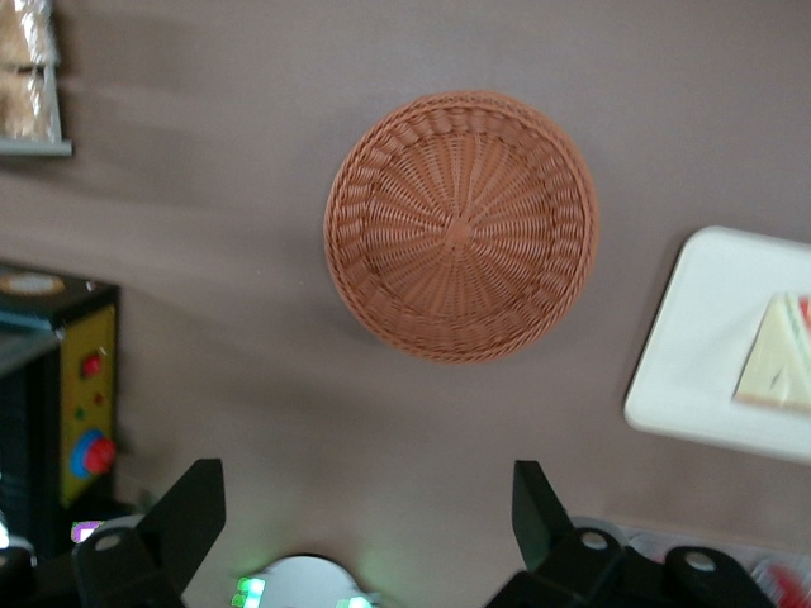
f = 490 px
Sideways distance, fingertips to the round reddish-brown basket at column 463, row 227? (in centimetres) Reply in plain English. For the fingers to line up with the round reddish-brown basket at column 463, row 227, the hand should shift 7.7 centimetres to the right.
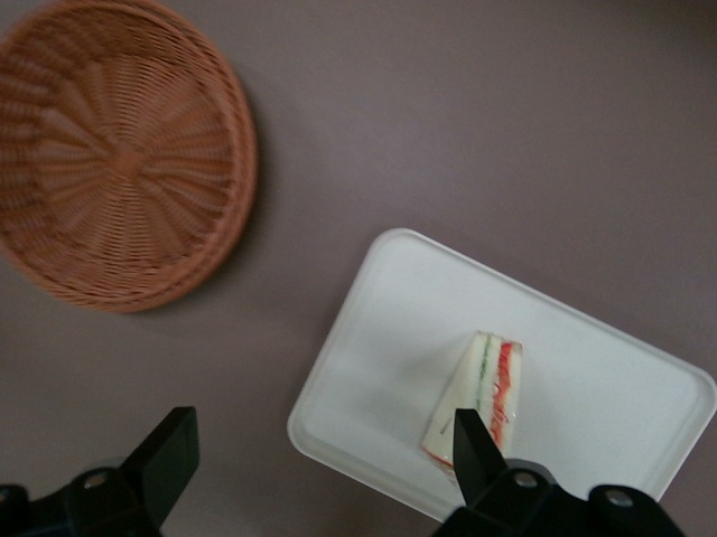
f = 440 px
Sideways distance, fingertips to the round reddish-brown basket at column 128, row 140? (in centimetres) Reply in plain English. For the fingers to line up with the round reddish-brown basket at column 128, row 140, the hand should shift 22.6 centimetres to the left.
